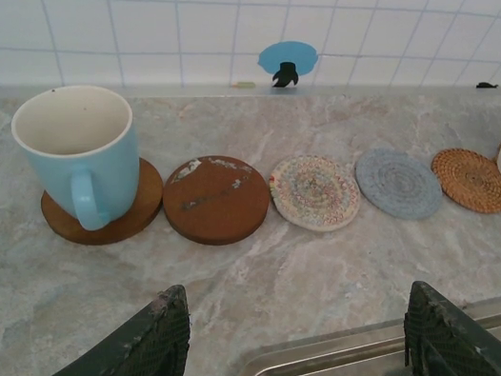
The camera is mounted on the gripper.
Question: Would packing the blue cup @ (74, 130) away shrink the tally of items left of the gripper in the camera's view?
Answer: Yes

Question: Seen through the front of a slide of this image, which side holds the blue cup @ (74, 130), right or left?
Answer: Left

